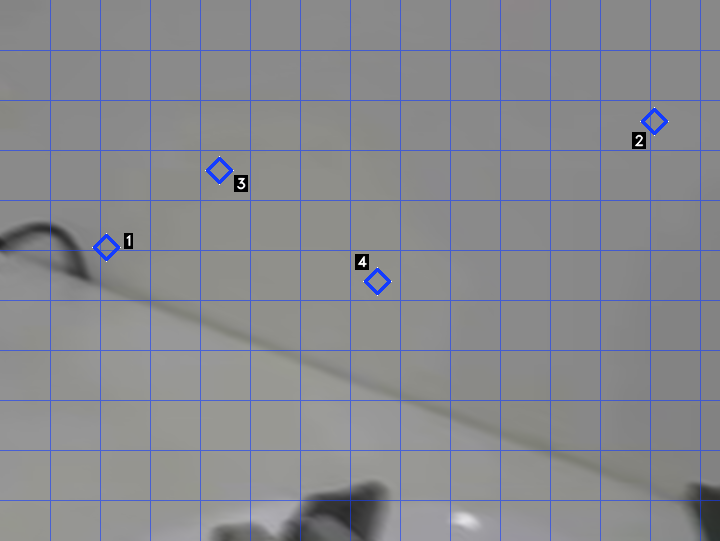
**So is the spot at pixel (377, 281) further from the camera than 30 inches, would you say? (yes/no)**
No.

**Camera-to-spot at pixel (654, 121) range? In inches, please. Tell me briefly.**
Roughly 18 inches from the viewpoint.

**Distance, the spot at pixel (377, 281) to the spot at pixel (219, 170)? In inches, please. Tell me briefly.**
Somewhere around 5 inches.

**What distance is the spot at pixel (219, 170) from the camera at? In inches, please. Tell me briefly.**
About 23 inches from the camera.

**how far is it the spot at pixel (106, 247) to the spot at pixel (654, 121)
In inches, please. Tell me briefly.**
16 inches or so.

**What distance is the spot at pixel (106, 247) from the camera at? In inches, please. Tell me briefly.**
Its depth is about 24 inches.

